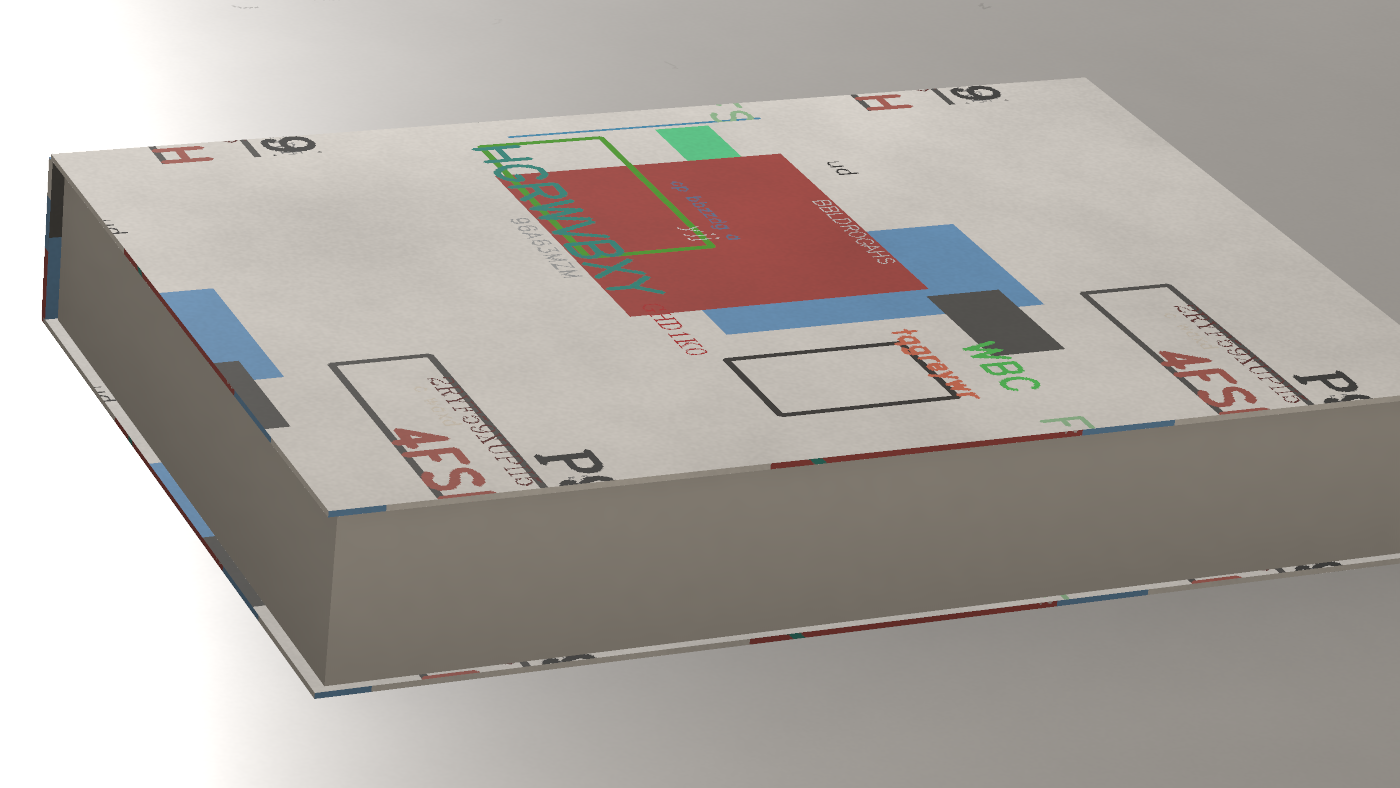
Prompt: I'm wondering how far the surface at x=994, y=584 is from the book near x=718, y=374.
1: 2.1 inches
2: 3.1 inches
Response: 1

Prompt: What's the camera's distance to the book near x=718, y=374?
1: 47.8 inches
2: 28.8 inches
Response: 2

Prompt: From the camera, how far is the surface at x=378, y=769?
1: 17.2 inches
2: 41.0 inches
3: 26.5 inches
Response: 3

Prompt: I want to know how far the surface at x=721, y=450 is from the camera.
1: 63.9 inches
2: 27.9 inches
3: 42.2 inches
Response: 2

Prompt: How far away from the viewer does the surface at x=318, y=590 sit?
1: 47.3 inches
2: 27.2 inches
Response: 2

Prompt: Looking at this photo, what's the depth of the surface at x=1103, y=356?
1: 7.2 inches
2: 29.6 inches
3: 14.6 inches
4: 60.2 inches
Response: 2

